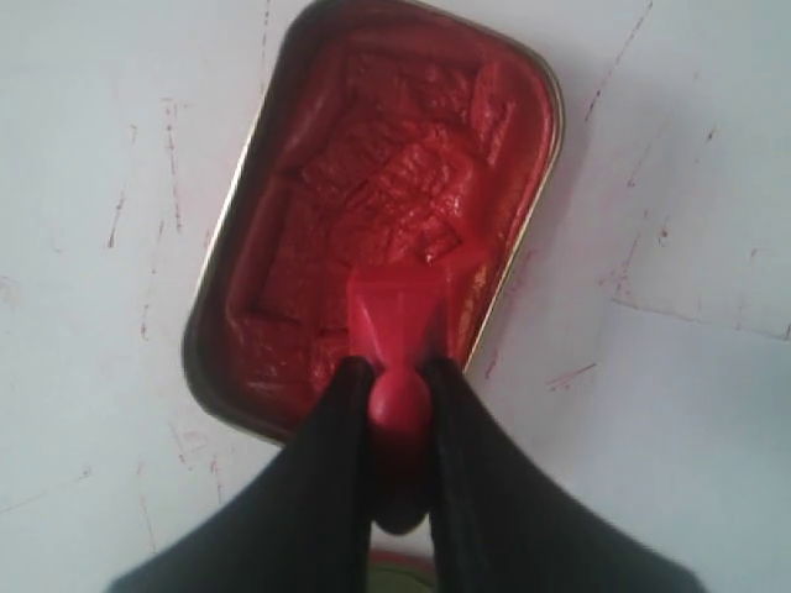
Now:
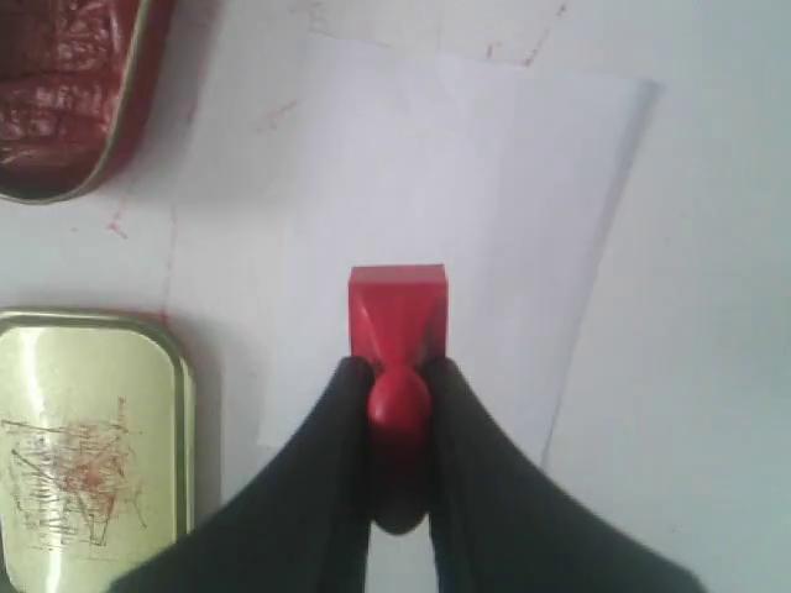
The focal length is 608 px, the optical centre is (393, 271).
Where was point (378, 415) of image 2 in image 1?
moved
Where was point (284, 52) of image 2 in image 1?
[586, 319]
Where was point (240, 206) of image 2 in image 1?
hidden
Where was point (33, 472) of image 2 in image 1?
out of view
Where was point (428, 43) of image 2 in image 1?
[728, 319]
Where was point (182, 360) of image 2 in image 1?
out of view
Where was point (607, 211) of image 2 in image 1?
out of view
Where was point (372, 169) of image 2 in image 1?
[661, 432]
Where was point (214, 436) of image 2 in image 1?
out of view
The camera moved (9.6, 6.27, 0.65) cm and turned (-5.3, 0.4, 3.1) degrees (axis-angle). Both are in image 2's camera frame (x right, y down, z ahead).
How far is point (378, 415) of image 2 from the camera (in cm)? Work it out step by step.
Match in image 1: it moved, so can't triangulate
Estimated depth ≈ 10.1 cm
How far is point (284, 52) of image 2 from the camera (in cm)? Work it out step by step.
Match in image 1: (586, 319)
Lens distortion: small
With the camera's turn undone = (586, 319) rotated by (5.3, -0.4, -3.1) degrees = (582, 252)
Shift in x = 582 - 284 = 298 px
Pixels from centre = 582 - 393 = 189 px
Depth = (focal length * move right - pixels from centre * move ahead) / shift = (608 * 9.6 - 189 * 0.65) / 298 = (5836.8 - 122.85) / 298 = 5713.95 / 298 = 19.2 cm
